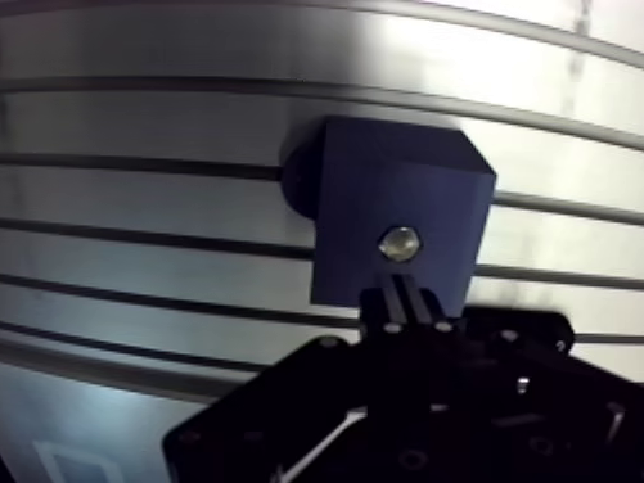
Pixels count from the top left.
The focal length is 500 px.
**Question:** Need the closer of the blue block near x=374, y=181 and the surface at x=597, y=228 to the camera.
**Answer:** blue block near x=374, y=181

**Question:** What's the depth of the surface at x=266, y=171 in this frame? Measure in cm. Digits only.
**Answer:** 28.2

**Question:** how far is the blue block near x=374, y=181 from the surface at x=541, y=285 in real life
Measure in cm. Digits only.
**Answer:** 17.0

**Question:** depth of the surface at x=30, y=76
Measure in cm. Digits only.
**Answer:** 25.1

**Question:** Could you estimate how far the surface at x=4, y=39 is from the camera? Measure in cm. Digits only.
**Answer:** 23.9

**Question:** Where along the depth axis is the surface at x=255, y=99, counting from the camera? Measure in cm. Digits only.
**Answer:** 25.7

